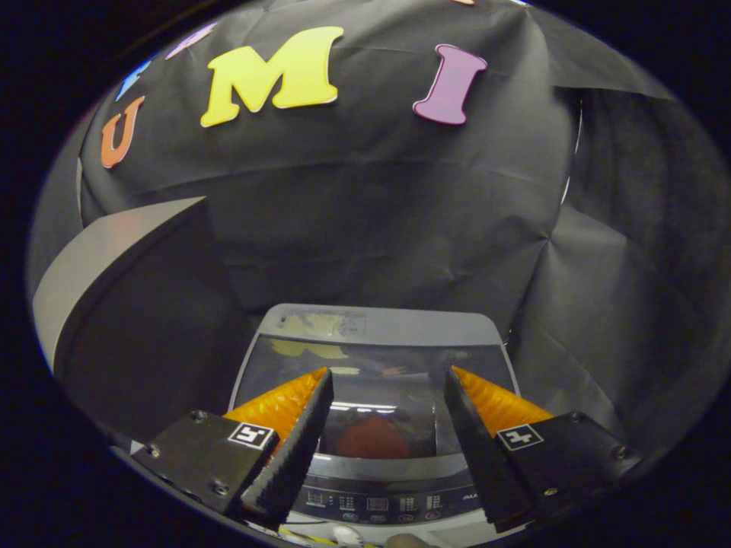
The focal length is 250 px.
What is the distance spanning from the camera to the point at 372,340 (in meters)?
0.302

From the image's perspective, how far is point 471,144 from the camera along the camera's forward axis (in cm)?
47.5

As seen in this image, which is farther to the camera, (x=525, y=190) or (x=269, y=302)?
(x=269, y=302)

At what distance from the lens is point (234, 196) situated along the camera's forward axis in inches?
21.29

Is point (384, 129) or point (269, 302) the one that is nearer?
point (384, 129)

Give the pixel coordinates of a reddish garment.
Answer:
(373, 441)

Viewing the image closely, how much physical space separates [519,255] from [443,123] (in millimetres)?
436

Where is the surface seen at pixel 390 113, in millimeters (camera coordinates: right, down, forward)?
(42, -419, 436)

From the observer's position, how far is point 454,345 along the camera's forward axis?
0.942ft

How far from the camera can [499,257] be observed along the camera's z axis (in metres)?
0.589

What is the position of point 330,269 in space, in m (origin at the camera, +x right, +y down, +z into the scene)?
(-0.104, -0.014, 0.717)

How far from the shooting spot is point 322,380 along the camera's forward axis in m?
0.133

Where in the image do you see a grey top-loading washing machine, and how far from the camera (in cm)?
(373, 324), 31.7 cm

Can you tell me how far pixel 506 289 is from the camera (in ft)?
2.011

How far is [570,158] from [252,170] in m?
0.788

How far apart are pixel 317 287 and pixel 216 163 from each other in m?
0.523

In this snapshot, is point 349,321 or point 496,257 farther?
point 496,257

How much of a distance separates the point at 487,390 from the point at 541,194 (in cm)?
58.2

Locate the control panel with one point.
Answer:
(375, 503)

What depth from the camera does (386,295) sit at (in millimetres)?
772
